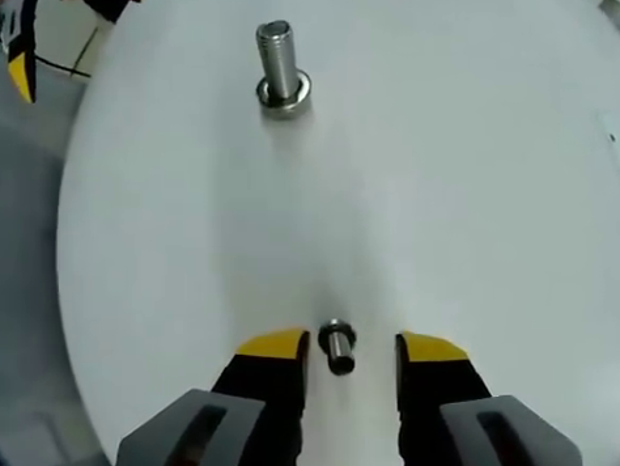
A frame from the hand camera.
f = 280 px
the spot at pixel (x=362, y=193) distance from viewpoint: 16.4 cm
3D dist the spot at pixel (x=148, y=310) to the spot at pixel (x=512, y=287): 23.8 cm
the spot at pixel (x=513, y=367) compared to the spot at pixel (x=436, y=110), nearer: the spot at pixel (x=513, y=367)
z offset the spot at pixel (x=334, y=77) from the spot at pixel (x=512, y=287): 3.7 cm
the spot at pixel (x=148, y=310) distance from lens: 15.7 cm
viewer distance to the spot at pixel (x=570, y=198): 15.2 cm
